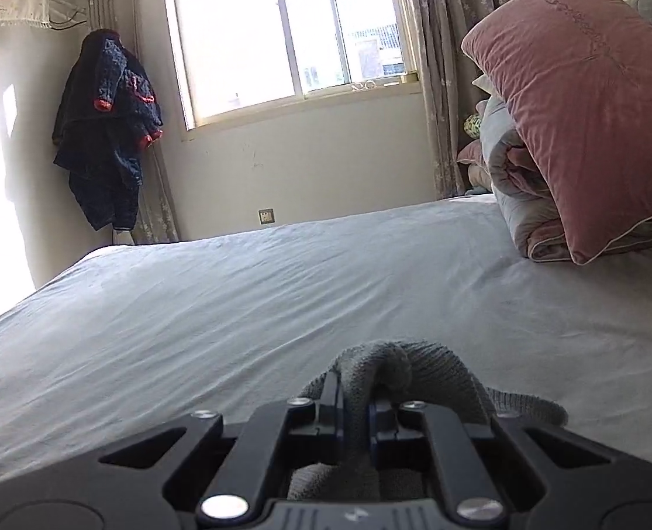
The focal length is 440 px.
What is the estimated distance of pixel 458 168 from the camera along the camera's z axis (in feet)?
6.71

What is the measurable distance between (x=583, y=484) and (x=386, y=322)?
57.5 cm

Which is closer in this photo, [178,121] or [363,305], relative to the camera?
[363,305]

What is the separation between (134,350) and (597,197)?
781mm

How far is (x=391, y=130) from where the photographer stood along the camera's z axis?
221.2cm

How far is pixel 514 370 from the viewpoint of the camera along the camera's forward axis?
1.440 feet

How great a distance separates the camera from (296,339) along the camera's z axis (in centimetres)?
63.0

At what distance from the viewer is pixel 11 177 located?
68.44 inches

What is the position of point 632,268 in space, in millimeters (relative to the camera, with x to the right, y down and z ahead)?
(507, 2, 593)

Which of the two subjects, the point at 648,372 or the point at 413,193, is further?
the point at 413,193

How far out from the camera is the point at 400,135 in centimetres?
220.8

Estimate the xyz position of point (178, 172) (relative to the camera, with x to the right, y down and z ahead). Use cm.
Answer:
(-88.2, -55.0, 245.6)

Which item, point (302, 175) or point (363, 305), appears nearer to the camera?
point (363, 305)

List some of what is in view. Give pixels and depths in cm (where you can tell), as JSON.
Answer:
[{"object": "grey knitted garment", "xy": [395, 363]}, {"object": "dark jacket", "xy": [106, 123], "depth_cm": 201.5}, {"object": "rolled quilt", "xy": [517, 192], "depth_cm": 76.7}, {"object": "bed", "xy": [244, 299], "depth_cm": 83.8}, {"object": "window", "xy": [284, 12]}, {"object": "pink pillow", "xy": [613, 110], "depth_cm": 49.9}]

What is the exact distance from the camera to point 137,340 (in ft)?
2.40

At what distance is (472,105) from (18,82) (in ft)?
7.83

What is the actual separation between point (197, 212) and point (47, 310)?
1.54 m

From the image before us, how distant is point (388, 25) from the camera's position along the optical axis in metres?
2.18
